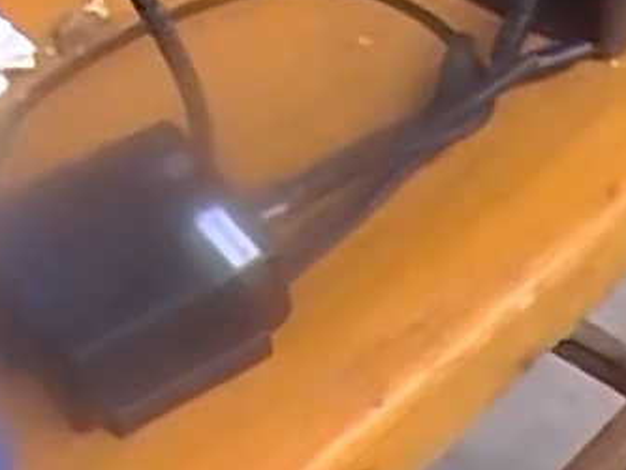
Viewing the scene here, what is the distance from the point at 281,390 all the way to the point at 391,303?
51 millimetres

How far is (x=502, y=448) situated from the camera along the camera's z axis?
3.056 feet

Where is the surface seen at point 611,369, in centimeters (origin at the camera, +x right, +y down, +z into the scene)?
(17.0, 7.7, 76.7)

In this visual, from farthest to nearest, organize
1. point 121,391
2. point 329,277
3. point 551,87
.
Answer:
point 551,87
point 329,277
point 121,391

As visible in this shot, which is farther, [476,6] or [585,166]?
[476,6]

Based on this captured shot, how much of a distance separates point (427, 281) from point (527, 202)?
5.3 centimetres

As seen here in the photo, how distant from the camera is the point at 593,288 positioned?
1.628 ft

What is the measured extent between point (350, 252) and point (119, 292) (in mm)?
86

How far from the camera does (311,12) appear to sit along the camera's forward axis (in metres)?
0.57

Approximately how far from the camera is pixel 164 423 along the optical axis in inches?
17.07

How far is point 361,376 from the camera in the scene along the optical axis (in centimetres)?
44.6

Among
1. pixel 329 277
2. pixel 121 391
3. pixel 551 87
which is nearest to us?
pixel 121 391

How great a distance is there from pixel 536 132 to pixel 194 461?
0.629ft

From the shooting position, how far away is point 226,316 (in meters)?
0.43

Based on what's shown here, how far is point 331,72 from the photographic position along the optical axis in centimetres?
56.5

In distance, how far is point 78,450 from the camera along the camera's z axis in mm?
431

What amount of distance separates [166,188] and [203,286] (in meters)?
0.04

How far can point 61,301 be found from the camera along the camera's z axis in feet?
1.43

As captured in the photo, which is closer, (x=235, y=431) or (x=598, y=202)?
(x=235, y=431)

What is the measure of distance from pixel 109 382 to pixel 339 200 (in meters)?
0.11

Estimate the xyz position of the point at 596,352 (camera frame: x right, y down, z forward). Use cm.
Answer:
(16.1, 6.7, 76.5)

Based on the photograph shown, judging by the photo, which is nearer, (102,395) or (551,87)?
(102,395)

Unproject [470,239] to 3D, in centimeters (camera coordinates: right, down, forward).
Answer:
(5.6, 0.2, 48.4)
